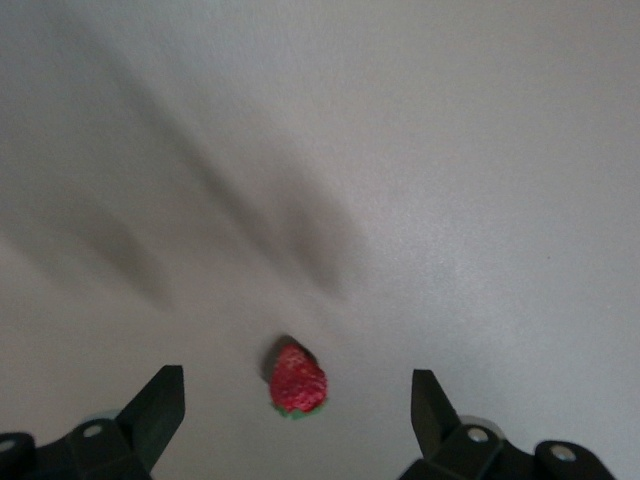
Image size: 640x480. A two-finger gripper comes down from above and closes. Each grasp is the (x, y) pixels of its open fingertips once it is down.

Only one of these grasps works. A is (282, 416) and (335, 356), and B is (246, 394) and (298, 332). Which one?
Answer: A

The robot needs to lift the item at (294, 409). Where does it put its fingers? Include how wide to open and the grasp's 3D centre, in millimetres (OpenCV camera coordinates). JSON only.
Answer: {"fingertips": [[251, 380], [346, 375]], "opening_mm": 51, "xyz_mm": [-13, 72, 207]}

